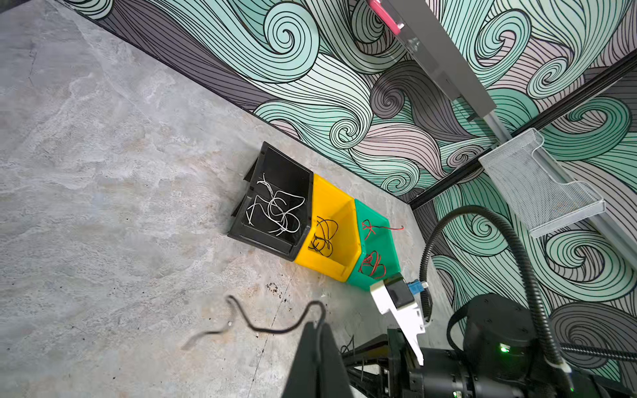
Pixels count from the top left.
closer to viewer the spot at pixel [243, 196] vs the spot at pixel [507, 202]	The spot at pixel [243, 196].
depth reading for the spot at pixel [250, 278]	35.9 centimetres.
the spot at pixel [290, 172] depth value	47.4 centimetres.
